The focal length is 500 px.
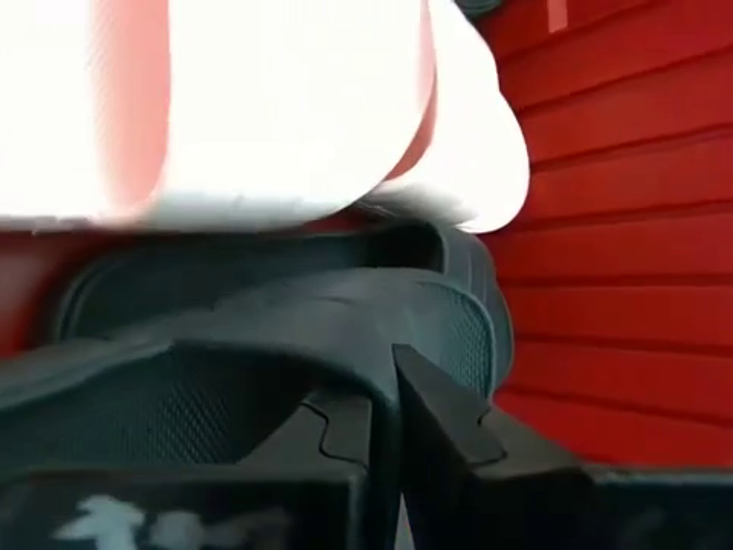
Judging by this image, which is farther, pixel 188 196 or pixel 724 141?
pixel 724 141

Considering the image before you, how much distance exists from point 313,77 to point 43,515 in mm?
108

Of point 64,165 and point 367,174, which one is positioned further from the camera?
point 367,174

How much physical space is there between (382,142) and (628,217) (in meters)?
0.154

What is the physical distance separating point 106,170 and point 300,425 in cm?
7.2

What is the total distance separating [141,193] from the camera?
9.8cm

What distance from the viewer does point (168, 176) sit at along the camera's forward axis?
0.308ft

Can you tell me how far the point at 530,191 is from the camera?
0.885ft

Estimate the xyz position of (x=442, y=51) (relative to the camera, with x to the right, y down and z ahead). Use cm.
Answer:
(2.7, -8.0, 18.0)

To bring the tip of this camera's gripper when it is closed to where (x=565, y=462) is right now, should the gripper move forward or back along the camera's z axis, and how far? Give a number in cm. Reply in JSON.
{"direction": "back", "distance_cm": 5.0}

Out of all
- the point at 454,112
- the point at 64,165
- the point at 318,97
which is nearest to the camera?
the point at 64,165

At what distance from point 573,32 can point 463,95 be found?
0.093m

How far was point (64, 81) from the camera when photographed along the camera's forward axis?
9.8 cm

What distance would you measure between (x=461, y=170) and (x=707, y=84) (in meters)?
0.113

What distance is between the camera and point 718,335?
0.741 feet

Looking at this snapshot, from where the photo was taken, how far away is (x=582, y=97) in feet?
0.812

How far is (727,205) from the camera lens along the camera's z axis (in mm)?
217

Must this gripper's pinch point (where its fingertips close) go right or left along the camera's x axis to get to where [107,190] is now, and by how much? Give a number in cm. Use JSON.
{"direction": "left", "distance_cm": 5.8}

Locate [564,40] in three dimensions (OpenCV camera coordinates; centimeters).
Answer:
(9.7, -11.5, 24.9)

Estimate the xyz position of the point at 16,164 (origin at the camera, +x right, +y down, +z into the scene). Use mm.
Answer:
(-69, -22, 92)

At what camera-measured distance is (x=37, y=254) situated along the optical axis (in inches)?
4.70

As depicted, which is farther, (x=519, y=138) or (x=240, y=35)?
(x=519, y=138)

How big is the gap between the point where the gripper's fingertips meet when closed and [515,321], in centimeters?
19.4

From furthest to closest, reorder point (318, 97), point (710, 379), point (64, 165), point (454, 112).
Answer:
point (710, 379) > point (454, 112) > point (318, 97) > point (64, 165)

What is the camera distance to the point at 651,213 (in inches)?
9.25

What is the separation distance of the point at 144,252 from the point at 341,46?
7.6cm

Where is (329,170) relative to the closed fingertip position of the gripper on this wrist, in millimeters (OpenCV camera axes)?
(-12, -46, 16)
